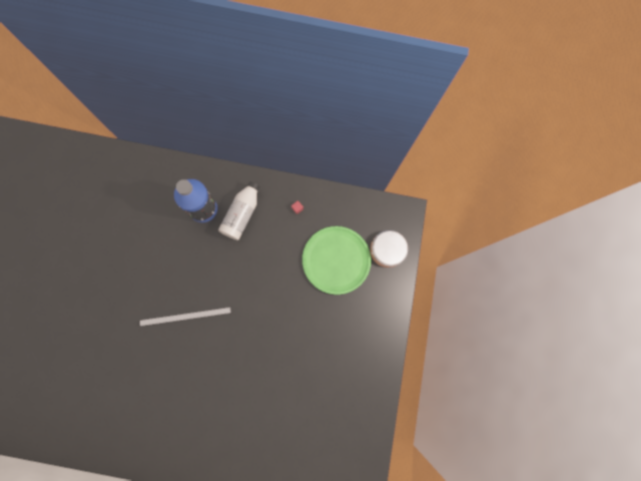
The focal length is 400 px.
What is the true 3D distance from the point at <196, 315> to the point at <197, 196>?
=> about 27 cm
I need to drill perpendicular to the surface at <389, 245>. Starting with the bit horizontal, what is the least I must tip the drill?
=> about 90 degrees
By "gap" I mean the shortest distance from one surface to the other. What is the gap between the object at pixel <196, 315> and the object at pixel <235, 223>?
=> about 16 cm
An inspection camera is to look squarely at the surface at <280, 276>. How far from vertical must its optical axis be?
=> about 0 degrees
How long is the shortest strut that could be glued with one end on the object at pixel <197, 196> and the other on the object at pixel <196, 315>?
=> about 21 cm
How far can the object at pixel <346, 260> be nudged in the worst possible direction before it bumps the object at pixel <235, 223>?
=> about 15 cm
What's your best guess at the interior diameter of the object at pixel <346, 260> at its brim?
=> about 15 cm
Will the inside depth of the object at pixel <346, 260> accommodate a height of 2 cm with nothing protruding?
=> no
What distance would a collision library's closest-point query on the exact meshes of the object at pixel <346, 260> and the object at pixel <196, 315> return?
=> about 19 cm
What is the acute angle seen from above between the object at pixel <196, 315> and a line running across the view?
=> about 8 degrees
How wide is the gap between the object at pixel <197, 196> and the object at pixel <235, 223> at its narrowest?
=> about 3 cm
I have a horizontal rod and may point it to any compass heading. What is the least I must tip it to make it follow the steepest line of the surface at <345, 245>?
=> about 0 degrees
